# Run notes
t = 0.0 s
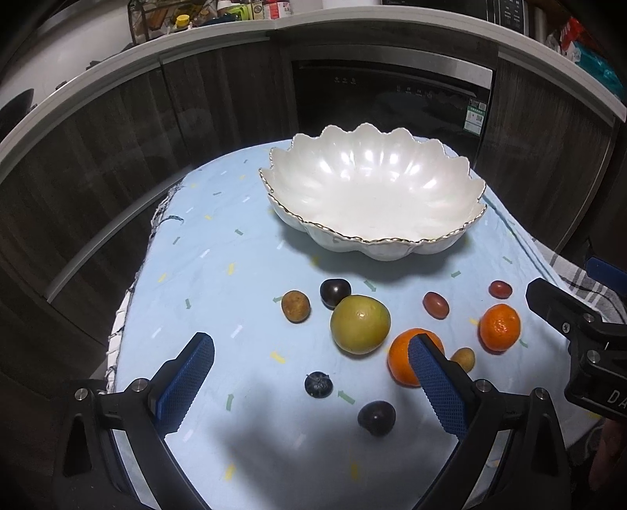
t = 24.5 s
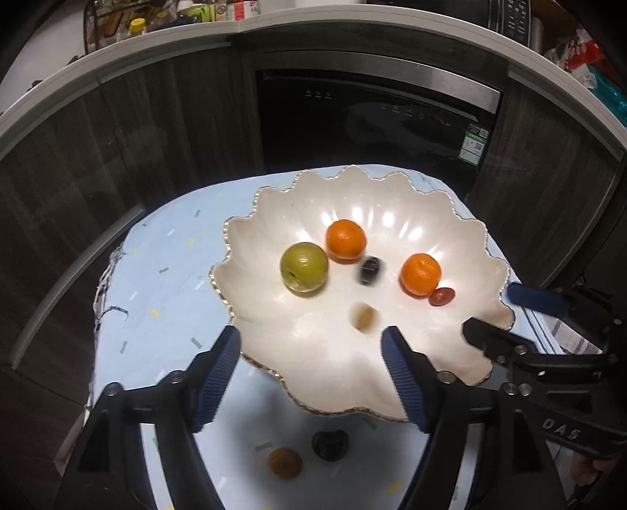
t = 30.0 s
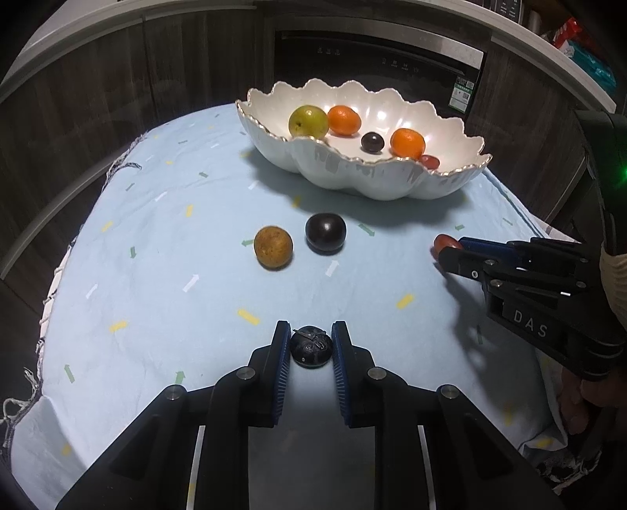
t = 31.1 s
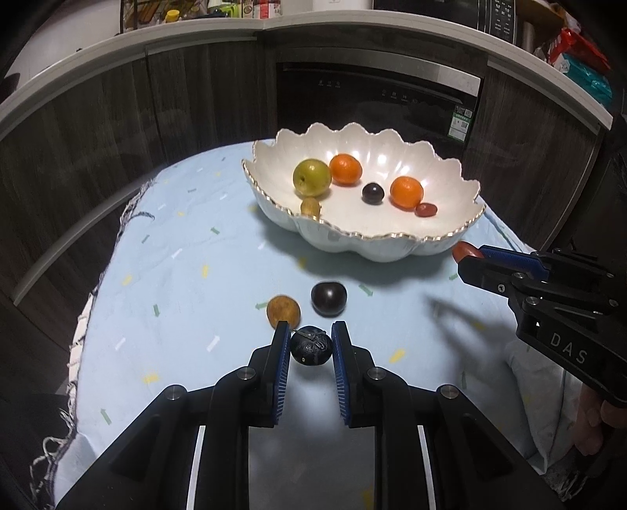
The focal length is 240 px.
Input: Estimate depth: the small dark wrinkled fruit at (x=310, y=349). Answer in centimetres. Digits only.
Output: 10.6
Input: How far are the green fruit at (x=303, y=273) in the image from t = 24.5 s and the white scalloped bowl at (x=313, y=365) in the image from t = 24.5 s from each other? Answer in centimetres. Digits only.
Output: 8.2
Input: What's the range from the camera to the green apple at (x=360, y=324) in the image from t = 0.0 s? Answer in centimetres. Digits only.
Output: 16.7
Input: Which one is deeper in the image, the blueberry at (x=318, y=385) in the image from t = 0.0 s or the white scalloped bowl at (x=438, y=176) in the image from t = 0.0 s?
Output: white scalloped bowl
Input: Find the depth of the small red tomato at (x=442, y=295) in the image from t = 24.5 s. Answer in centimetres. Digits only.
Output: 22.1
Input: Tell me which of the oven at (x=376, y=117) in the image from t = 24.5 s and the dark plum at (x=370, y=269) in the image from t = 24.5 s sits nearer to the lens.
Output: dark plum
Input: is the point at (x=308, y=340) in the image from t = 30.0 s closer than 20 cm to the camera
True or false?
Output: True.
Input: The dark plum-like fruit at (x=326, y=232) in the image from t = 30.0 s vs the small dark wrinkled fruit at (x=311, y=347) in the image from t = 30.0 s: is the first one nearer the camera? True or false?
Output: False.
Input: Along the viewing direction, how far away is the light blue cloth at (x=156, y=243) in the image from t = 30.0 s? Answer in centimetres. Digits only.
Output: 16.5
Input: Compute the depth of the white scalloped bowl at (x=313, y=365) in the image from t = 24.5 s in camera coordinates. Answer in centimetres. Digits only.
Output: 18.8
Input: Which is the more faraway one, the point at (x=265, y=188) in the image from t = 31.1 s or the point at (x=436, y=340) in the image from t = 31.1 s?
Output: point at (x=265, y=188) in the image from t = 31.1 s
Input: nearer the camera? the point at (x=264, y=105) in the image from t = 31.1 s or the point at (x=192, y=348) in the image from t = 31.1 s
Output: point at (x=192, y=348) in the image from t = 31.1 s
